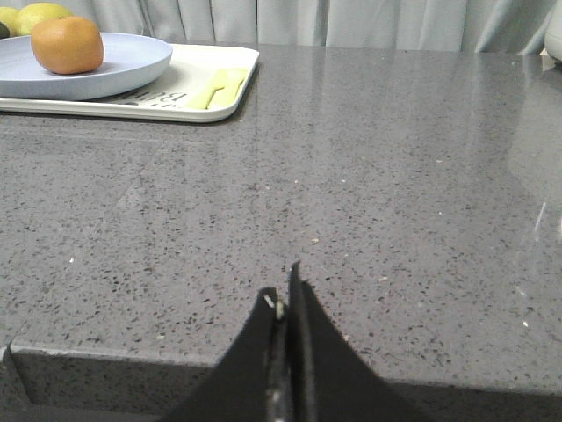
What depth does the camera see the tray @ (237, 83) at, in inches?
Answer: about 19.3 inches
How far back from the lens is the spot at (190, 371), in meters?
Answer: about 0.177 meters
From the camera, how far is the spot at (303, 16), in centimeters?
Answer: about 70.0 centimeters
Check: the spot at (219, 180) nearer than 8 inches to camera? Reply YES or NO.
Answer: NO
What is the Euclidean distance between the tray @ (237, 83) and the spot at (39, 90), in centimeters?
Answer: about 19.8 centimeters
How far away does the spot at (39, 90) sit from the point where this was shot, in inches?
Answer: about 15.4 inches
